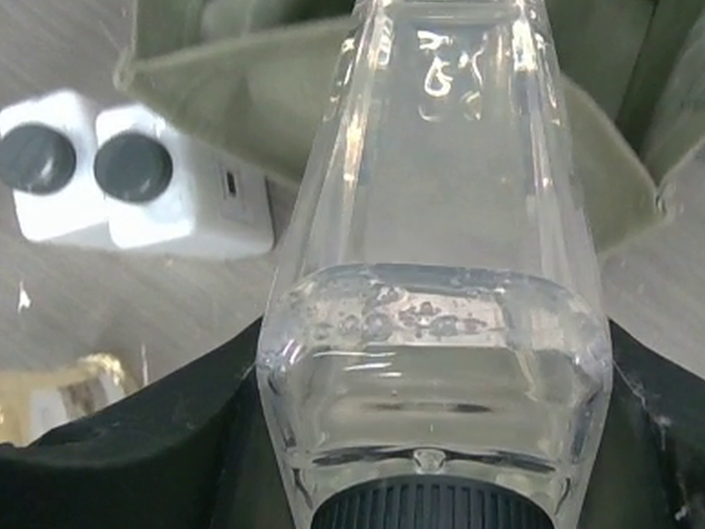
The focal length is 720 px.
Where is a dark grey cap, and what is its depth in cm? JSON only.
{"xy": [133, 162], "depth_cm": 35.0}
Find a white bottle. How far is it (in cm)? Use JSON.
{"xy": [44, 160], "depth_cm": 35.2}
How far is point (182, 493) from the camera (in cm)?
6.6
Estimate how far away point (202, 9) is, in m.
0.270
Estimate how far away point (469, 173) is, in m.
0.116
